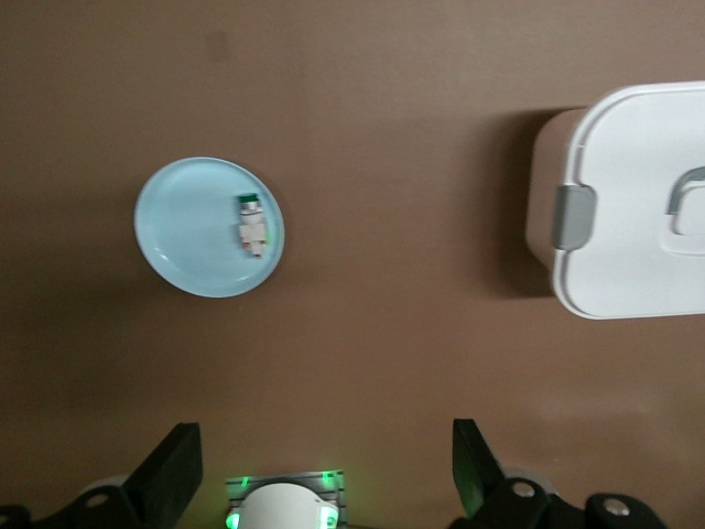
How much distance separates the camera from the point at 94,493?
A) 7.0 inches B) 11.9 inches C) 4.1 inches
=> C)
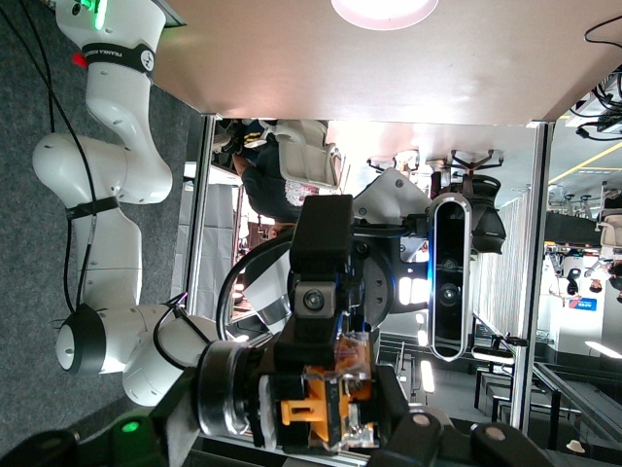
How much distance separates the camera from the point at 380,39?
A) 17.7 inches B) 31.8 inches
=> B)
